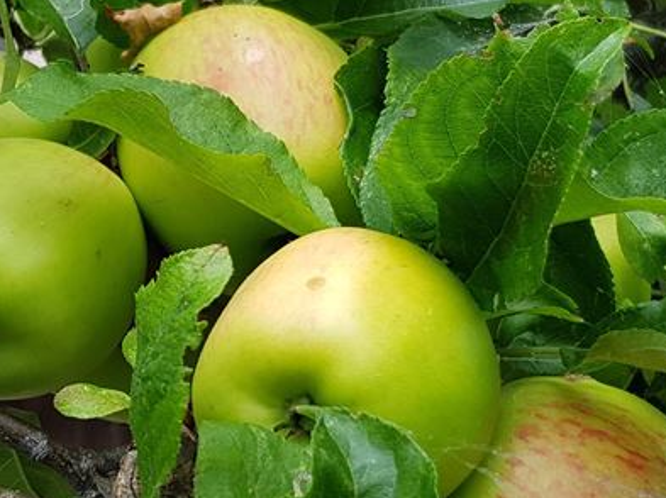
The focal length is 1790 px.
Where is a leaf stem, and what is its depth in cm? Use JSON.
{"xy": [0, 11], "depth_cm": 53.2}
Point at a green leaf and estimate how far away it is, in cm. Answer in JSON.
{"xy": [170, 368], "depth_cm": 40.4}
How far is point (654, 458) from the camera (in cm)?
45.4
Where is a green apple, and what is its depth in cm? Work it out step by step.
Location: (355, 344)
Edge pixels: (219, 320), (497, 375)
Size in the image = sqrt((497 - 219)**2 + (375 - 320)**2) = 283 px
Real size ~ 6.7 cm
Distance from the camera = focal length * real size / size in the image = 1790 * 6.7 / 283 = 42.4 cm
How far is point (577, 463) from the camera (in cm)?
44.2
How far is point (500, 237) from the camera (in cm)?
44.0
